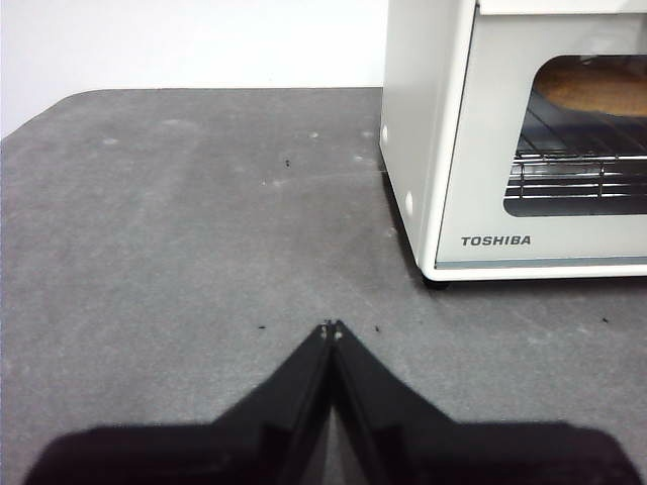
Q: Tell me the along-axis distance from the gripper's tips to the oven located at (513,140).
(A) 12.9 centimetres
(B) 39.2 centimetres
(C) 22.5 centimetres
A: (A)
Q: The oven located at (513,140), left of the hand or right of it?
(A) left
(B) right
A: (B)
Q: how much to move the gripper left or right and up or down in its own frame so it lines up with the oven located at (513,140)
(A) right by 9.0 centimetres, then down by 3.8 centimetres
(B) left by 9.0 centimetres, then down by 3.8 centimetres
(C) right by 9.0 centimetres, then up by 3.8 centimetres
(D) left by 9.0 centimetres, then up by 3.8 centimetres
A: (C)
